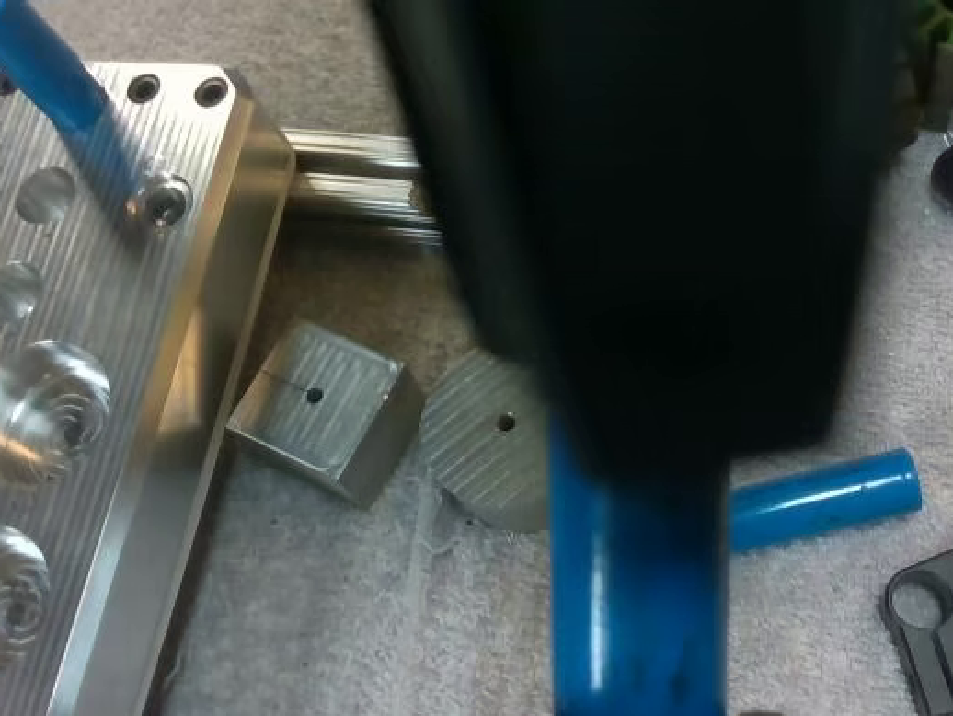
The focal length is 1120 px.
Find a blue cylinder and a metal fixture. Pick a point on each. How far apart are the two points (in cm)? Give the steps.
Blue cylinder: at (72, 96), depth: about 32.0 cm
Metal fixture: at (330, 409), depth: about 32.1 cm
Difference across the image: about 11.4 cm
Depth difference = 32.1 - 32.0 = 0.1 cm
Straight-line distance = sqrt(difference across the image^2 + depth difference^2) = sqrt(11.4^2 + 0.1^2) = 11.4 cm
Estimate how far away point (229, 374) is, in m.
0.332
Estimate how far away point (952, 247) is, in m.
0.338
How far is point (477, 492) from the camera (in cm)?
30.8
